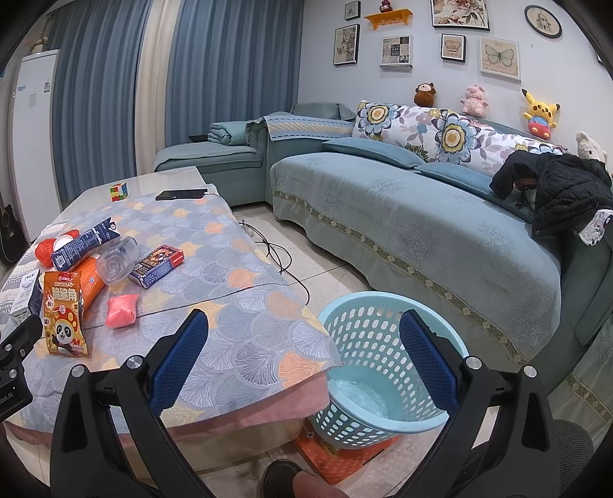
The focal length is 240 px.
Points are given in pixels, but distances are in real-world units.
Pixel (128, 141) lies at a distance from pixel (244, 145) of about four feet.
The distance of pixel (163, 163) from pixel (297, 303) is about four feet.
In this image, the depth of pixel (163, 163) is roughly four feet.
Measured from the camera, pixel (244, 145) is five feet away.
